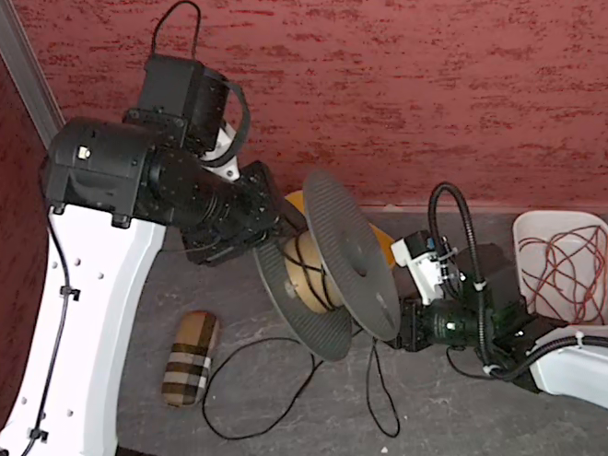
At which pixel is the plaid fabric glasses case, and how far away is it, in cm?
(195, 335), 101.8 cm
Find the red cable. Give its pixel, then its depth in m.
(578, 255), 1.164 m
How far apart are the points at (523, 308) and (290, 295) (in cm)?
27.0
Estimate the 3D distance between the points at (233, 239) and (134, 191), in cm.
17.8
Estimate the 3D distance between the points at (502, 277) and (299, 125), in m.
0.531
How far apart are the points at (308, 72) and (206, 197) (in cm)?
55.3
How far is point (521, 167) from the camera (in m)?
1.191
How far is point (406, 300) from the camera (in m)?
0.825
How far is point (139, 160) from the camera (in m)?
0.441
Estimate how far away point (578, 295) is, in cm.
111.0
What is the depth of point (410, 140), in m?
1.143
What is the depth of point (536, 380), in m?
0.711
